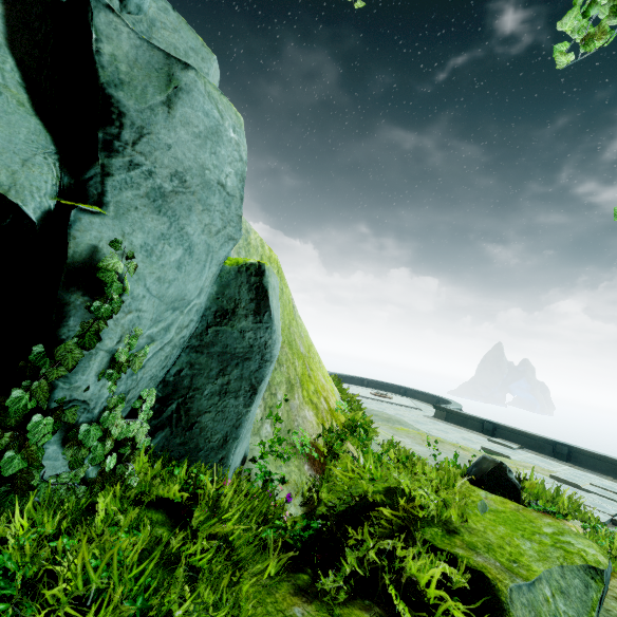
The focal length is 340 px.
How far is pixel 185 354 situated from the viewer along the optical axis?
156 inches

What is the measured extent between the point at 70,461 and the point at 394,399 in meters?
26.6

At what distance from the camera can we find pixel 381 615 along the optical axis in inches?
108

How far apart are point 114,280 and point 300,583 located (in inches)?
119

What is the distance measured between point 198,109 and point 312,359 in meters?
5.38

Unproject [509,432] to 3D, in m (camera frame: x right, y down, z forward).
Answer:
(11.41, 7.02, 18.70)

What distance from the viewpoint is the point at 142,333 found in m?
3.16

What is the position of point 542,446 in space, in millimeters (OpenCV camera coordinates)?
(12335, 7251, 17324)

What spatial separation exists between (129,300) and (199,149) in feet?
5.64

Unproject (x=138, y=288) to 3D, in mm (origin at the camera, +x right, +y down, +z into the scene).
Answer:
(-1520, -176, 3098)

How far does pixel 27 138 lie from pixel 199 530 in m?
3.31

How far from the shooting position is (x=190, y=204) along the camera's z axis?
3.54 meters

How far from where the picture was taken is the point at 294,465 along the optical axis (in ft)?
16.8

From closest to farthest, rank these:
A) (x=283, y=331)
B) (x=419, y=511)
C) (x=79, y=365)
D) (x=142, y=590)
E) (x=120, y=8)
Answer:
(x=142, y=590)
(x=79, y=365)
(x=419, y=511)
(x=120, y=8)
(x=283, y=331)

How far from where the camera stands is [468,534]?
3333 mm

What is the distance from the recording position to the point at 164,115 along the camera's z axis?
3.21 meters

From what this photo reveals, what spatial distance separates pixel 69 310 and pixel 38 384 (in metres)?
0.57

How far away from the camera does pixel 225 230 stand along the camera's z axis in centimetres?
411

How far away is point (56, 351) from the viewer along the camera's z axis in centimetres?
263

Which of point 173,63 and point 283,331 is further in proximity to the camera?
point 283,331

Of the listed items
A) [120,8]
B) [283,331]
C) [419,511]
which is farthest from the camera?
[283,331]

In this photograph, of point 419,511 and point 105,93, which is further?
point 419,511

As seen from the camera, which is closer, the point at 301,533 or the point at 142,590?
the point at 142,590
